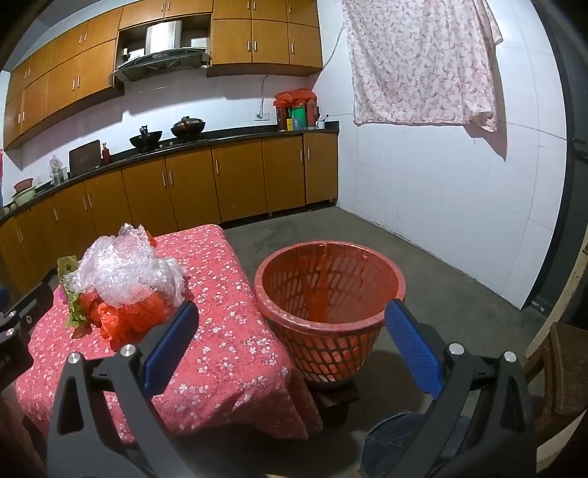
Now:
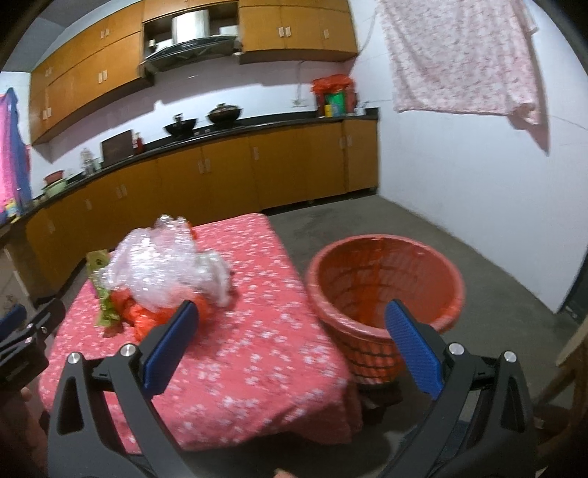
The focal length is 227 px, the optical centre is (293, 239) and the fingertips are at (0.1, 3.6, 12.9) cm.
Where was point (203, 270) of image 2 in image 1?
[161, 273]
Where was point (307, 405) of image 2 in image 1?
[252, 390]
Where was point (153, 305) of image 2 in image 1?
[116, 301]
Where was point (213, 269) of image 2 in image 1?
[169, 272]
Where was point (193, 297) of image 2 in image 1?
[151, 295]
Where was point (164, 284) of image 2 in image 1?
[126, 282]
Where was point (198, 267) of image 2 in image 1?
[156, 269]
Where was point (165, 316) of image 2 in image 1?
[127, 312]
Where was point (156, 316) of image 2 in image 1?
[118, 312]
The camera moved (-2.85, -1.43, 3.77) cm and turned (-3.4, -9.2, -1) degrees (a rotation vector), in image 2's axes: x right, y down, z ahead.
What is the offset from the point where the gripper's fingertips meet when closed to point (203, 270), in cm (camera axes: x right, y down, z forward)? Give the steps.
Same point in image 1: (161, 273)
Lens distortion: too large to triangulate
Depth by eye ≈ 31.0 cm
Right of the camera ≈ -13.0 cm
Down from the camera ≈ 4.5 cm
Offset = (right, down, depth) - fingertips = (-13.0, 4.5, 31.0) - (0.1, 3.6, 12.9) = (-13.1, 0.9, 18.1) cm
Would closing now pinch that exact spot? no
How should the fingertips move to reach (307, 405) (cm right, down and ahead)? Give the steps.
Same point in image 1: (252, 390)
Lens distortion: too large to triangulate
Depth by eye ≈ 19.6 cm
Right of the camera ≈ 1.5 cm
Down from the camera ≈ 17.8 cm
Offset = (right, down, depth) - fingertips = (1.5, 17.8, 19.6) - (0.1, 3.6, 12.9) = (1.4, 14.2, 6.7) cm
Would closing now pinch that exact spot? no
